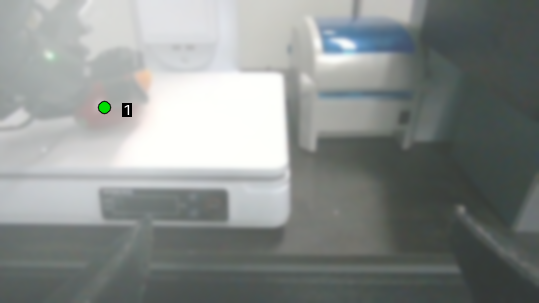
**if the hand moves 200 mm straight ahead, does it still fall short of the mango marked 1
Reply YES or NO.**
YES

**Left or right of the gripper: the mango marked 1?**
Left

